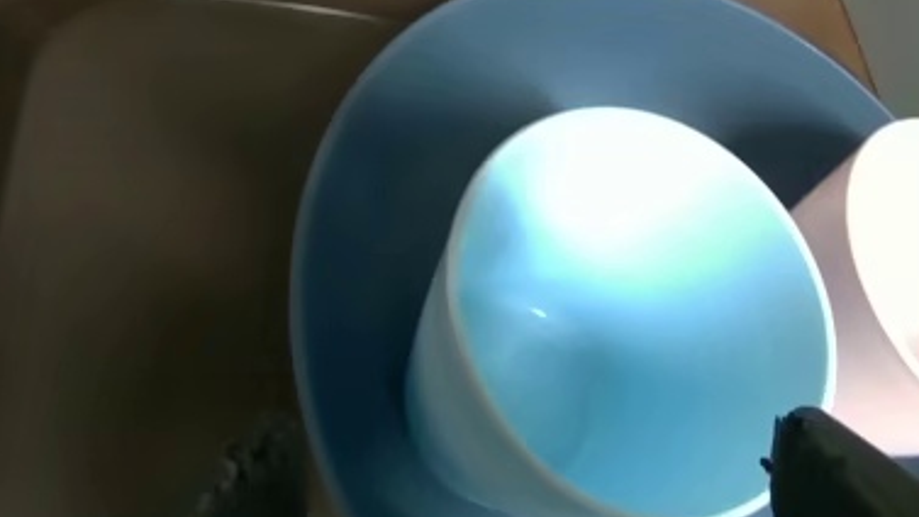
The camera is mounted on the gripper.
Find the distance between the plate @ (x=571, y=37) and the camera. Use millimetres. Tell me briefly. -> Approximately 235 mm.
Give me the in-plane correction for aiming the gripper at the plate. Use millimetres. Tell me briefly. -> Slide 12 mm to the right and 5 mm up.
